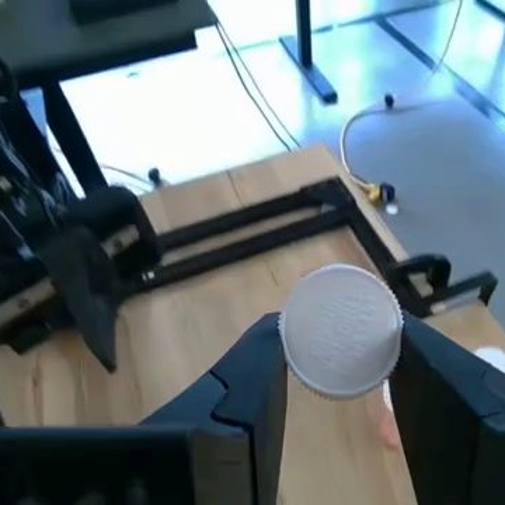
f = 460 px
1. Judging by the image, how wide do you think the matt white ribbed cap at pixel [340, 314] is, in cm?
2.6
